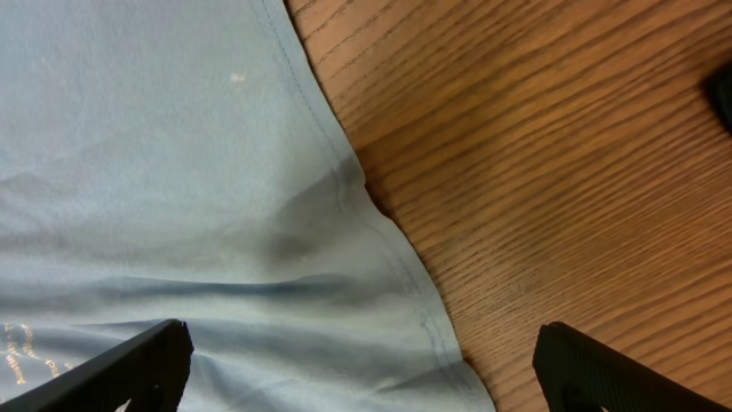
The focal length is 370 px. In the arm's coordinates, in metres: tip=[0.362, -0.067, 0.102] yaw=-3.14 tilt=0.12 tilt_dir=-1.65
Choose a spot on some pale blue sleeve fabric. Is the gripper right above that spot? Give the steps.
Pale blue sleeve fabric: pixel (189, 213)
Where the gripper would land: (361, 206)
Offset right in the picture ≈ -0.095 m
Offset up in the picture ≈ -0.006 m
Picture right, in the arm's axes = (cos(yaw), sin(yaw)) = (cos(-3.14), sin(-3.14)) = (-1.000, -0.002)
Picture up, in the arm's axes = (-sin(yaw), cos(yaw)) = (0.002, -1.000)
Move = offset right × picture right + offset up × picture up = -0.095 × (-1.000, -0.002) + (-0.006) × (0.002, -1.000) = (0.095, 0.006) m
Target = tip + move = (0.362, -0.067) + (0.095, 0.006) = (0.457, -0.061) m
Length of the move = √(0.095² + 0.006²) = 0.095 m
Lined up (within 0.02 m)? 0.095 ≥ 0.02, so no
